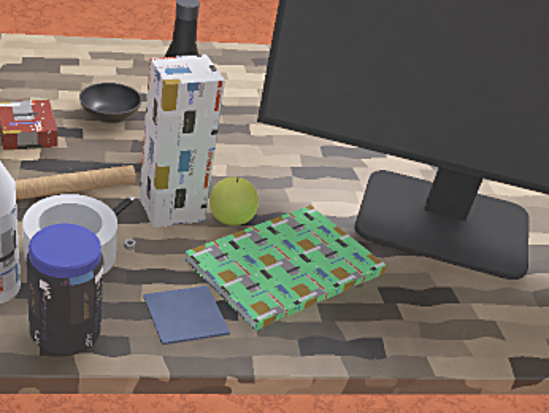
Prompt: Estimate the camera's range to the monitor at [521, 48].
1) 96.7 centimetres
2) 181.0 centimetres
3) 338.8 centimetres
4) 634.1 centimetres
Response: 1) 96.7 centimetres

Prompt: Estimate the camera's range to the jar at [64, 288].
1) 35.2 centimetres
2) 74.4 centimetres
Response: 2) 74.4 centimetres

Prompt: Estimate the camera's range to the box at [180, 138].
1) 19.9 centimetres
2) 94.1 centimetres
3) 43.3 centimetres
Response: 2) 94.1 centimetres

